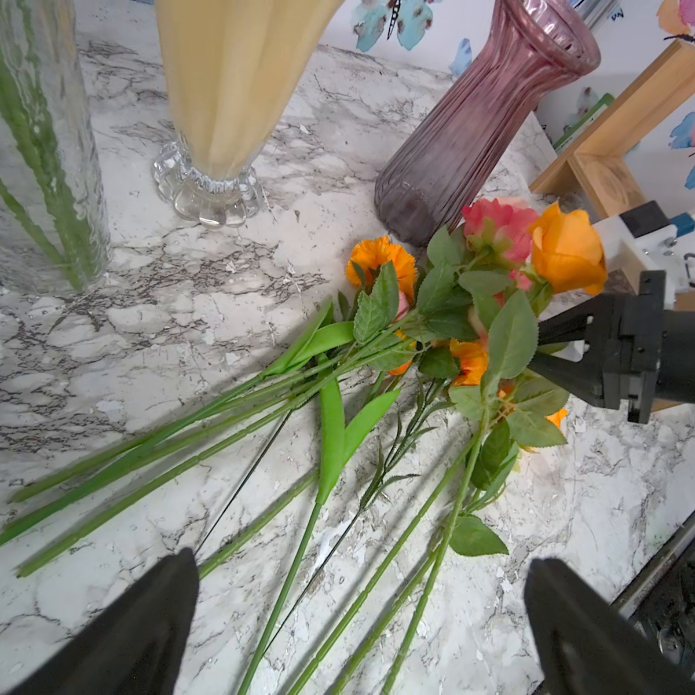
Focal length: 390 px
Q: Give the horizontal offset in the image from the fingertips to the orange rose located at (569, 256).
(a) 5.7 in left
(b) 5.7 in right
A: (b) 5.7 in right
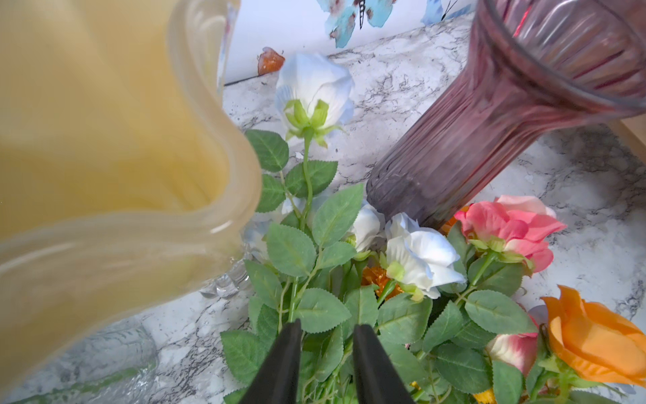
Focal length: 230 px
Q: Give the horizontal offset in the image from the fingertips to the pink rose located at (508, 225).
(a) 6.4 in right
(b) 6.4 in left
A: (a) 6.4 in right
